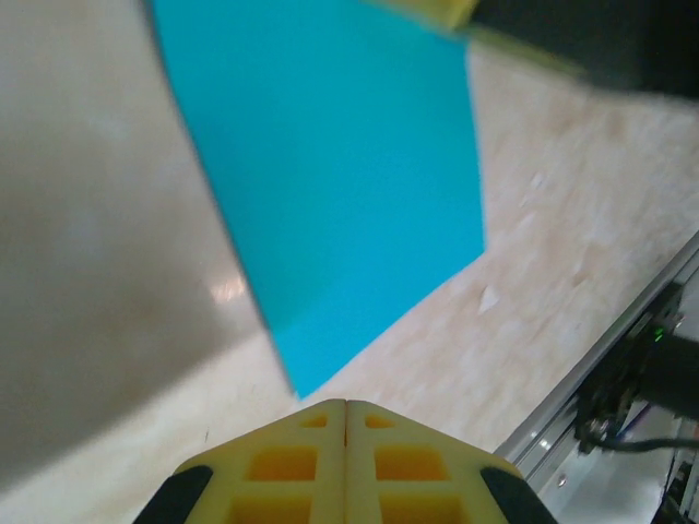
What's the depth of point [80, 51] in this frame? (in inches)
2.9 in or so.

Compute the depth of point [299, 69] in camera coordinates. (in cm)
Estimated at 10.3 cm.

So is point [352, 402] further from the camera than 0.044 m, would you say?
yes

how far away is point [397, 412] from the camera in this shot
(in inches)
About 6.5 in.

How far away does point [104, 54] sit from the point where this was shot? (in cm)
About 7.7 cm from the camera.

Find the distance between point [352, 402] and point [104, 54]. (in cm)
Just about 8.2 cm.

